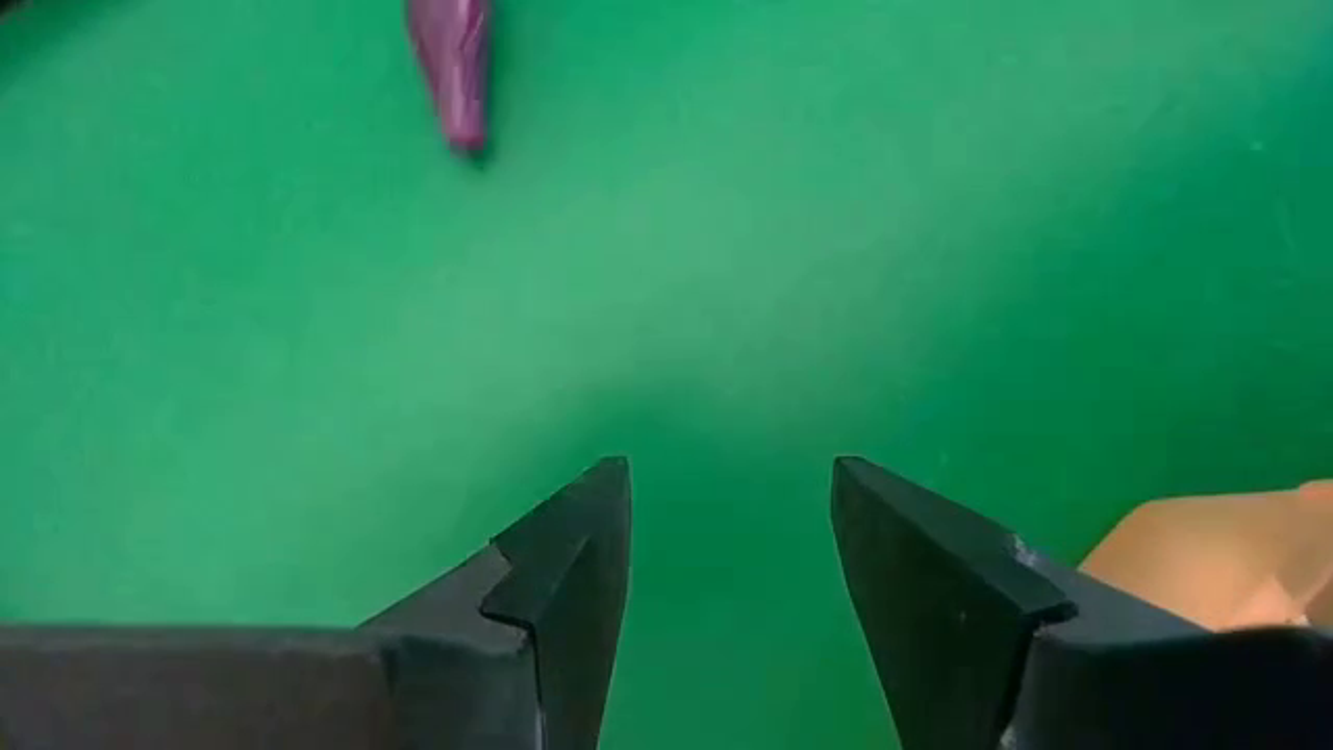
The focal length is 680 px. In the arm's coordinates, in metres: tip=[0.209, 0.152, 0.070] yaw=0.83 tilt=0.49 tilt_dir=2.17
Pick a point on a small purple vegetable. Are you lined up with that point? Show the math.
Small purple vegetable: at (450, 34)
Where the gripper would land: (677, 486)
Offset right in the image ≈ -0.061 m
Offset up in the image ≈ 0.114 m
Image right, in the arm's axes = (cos(yaw), sin(yaw)) = (cos(0.83), sin(0.83)) = (0.675, 0.738)
Image up, in the arm's axes = (-sin(yaw), cos(yaw)) = (-0.738, 0.675)
Move = offset right × image right + offset up × image up = -0.061 × (0.675, 0.738) + 0.114 × (-0.738, 0.675) = (-0.125, 0.032) m
Target = tip + move = (0.209, 0.152) + (-0.125, 0.032) = (0.084, 0.184) m
Distance to move = √((-0.125)² + 0.032²) = 0.129 m
Lined up (within 0.02 m)? 0.129 ≥ 0.02, so no
